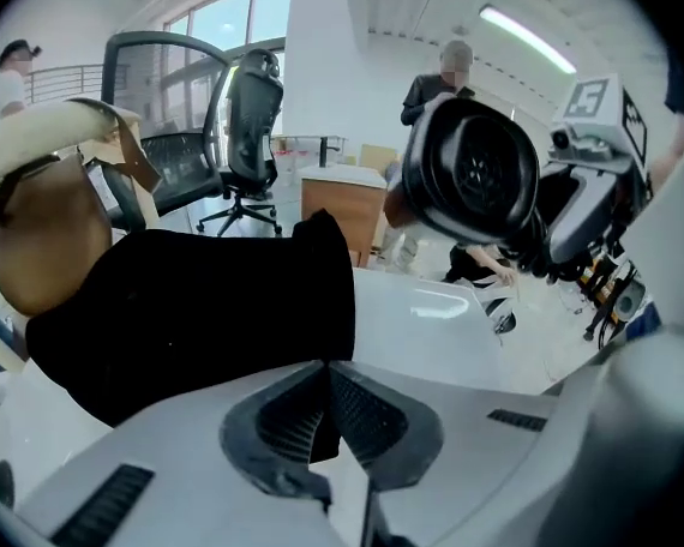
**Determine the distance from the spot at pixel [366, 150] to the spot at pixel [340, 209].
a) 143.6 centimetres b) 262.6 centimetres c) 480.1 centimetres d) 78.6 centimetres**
b

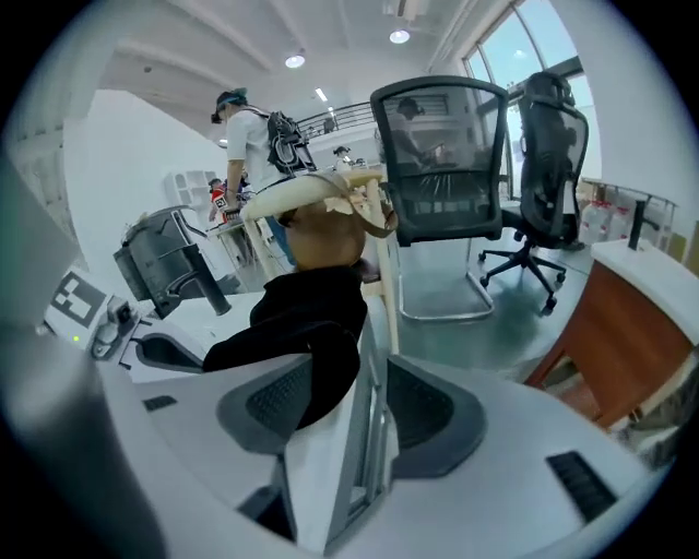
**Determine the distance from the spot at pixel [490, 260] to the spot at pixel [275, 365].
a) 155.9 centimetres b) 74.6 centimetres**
a

